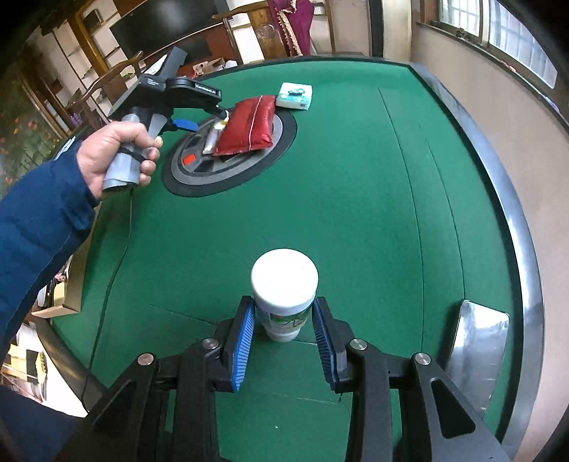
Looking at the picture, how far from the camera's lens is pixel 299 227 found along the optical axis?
0.706ft

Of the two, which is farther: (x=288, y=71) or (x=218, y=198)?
(x=288, y=71)

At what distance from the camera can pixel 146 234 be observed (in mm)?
260

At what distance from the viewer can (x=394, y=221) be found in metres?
0.197

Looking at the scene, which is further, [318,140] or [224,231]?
[318,140]

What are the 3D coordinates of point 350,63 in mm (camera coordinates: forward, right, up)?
(405, 184, 477)

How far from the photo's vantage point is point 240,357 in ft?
0.247

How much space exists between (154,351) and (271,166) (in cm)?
25.9

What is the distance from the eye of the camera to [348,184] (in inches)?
8.96

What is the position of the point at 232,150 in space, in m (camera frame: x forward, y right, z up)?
(0.273, -0.066, 0.128)

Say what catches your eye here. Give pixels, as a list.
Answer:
- white-lidded jar (285,295)

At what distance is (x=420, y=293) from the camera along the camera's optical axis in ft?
0.529

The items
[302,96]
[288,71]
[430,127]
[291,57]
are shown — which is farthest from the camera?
[291,57]

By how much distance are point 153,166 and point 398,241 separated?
273 mm

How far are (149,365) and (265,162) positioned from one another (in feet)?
0.845

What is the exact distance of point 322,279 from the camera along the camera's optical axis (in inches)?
7.38

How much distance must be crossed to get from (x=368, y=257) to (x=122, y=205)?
0.387m

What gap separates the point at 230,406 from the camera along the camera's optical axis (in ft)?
0.494
